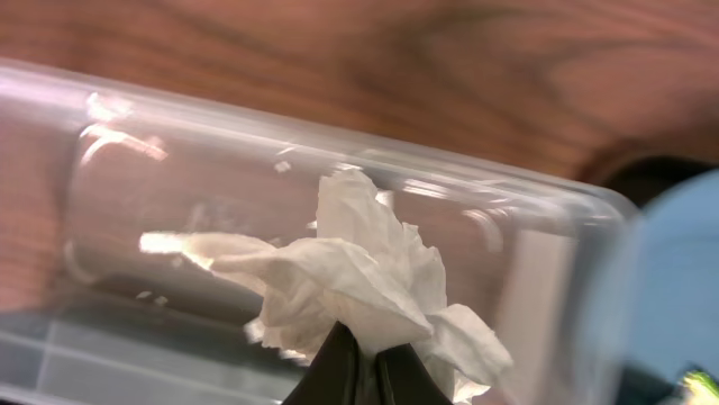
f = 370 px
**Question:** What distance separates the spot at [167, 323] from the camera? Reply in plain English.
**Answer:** Roughly 246 mm.

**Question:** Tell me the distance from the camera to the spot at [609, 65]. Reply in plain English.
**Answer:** It's roughly 237 mm from the lens.

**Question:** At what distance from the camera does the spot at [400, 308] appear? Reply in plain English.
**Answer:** About 81 mm.

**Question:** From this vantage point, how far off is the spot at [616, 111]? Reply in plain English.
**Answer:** The camera is 237 mm from the spot at [616, 111].

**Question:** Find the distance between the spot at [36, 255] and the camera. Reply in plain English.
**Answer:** About 251 mm.

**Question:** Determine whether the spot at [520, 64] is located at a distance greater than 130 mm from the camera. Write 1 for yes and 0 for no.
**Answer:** 1

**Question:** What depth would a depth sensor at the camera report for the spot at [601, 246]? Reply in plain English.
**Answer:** 225 mm or so.

